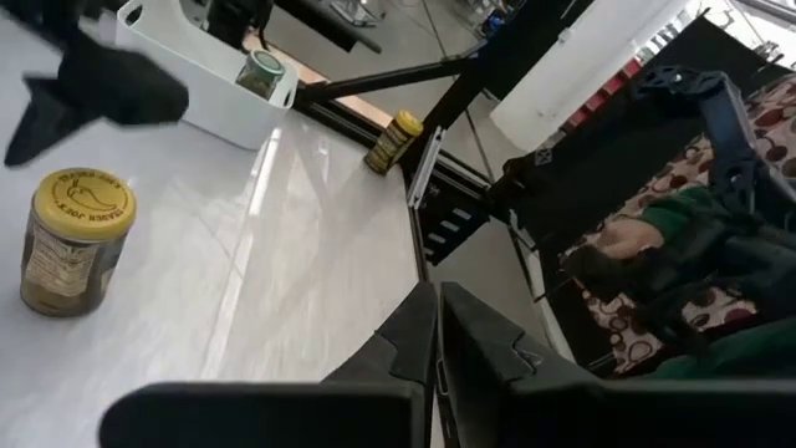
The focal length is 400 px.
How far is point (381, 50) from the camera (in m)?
0.969
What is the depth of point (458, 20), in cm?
461.4
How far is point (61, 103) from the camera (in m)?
0.215
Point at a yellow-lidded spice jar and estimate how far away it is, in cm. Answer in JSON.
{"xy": [81, 218], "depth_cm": 23.1}
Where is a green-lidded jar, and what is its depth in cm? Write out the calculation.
Location: (261, 74)
Opposite edges: (252, 91), (271, 54)
Size in pixels = sqrt((271 - 252)**2 + (91 - 54)**2) = 42 px
Physical size ~ 4.9 cm
Distance = focal length * physical size / size in pixels = 400 * 4.9 / 42 = 46.7 cm
